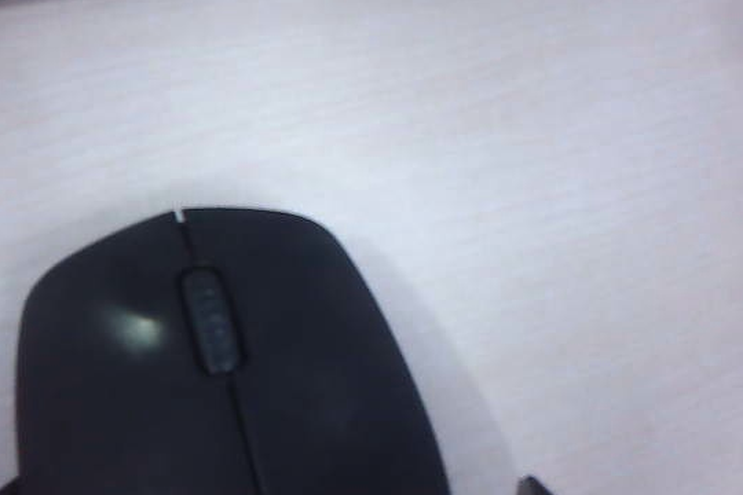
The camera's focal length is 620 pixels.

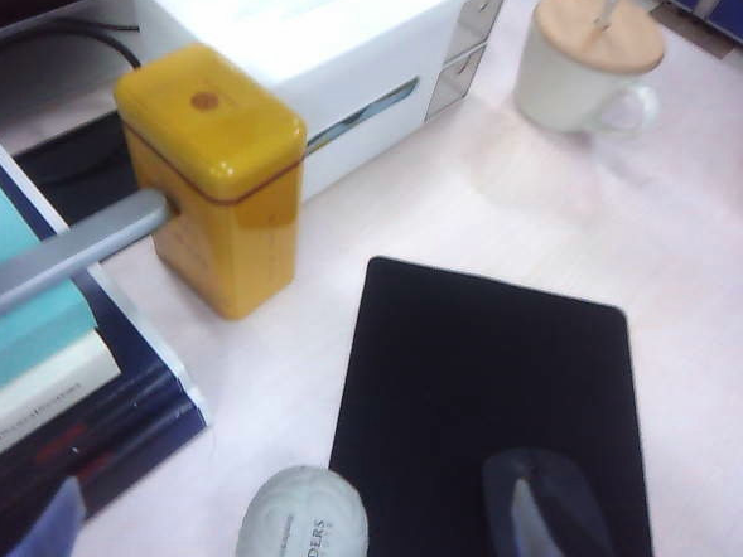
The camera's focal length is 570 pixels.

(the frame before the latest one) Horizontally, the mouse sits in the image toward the left.
